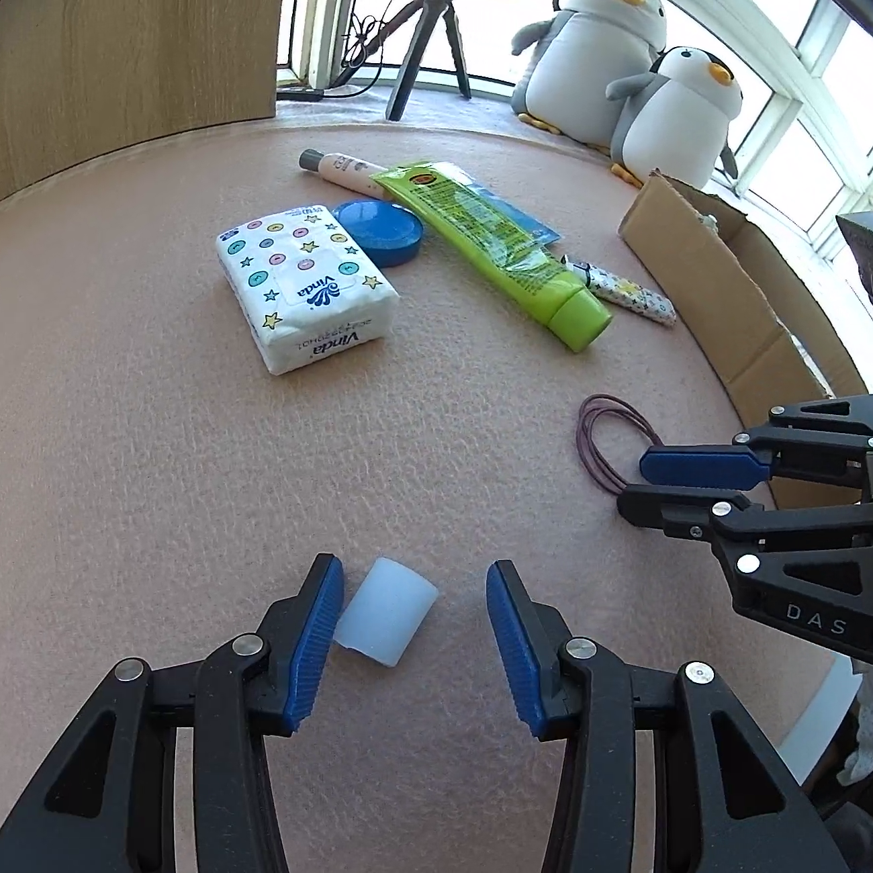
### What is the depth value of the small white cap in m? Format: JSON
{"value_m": 0.114}

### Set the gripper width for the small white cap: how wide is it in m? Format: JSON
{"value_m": 0.021}

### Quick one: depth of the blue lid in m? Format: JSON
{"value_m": 0.183}

